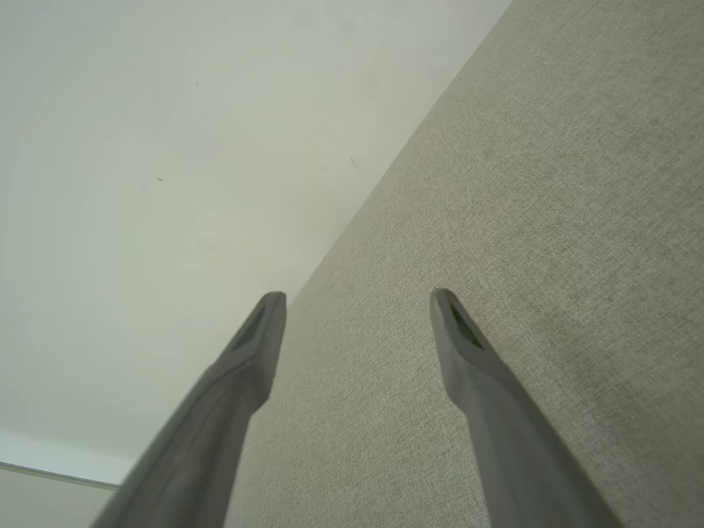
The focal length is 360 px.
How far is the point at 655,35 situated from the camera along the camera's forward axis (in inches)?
6.35

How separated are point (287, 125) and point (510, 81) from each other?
1.231 feet

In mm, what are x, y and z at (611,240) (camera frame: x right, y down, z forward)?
(105, -10, 139)

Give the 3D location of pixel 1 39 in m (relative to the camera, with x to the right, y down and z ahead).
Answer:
(-0.460, -0.294, 0.484)

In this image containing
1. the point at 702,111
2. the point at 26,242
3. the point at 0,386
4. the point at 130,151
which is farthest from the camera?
the point at 0,386

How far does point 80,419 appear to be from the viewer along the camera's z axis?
3.142ft

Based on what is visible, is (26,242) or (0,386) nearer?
(26,242)

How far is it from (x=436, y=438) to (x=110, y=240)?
69.2cm

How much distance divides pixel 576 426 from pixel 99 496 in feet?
4.429

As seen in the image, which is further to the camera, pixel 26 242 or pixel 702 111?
pixel 26 242

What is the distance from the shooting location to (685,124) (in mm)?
133

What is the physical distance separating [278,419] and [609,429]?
0.977ft

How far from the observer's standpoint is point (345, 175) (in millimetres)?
602

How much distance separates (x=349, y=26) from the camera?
49.1cm

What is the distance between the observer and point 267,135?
0.567m

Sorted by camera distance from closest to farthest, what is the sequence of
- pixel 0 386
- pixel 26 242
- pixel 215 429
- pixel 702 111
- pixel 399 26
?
pixel 215 429 < pixel 702 111 < pixel 399 26 < pixel 26 242 < pixel 0 386

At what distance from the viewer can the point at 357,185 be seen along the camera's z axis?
2.004ft

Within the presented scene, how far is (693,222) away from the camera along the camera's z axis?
117 millimetres

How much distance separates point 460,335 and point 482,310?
102 millimetres

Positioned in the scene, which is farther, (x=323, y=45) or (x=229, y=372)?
(x=323, y=45)

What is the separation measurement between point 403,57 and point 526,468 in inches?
21.89

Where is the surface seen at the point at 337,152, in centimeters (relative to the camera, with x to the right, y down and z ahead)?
(-2.1, -17.5, 58.1)

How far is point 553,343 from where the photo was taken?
5.58 inches
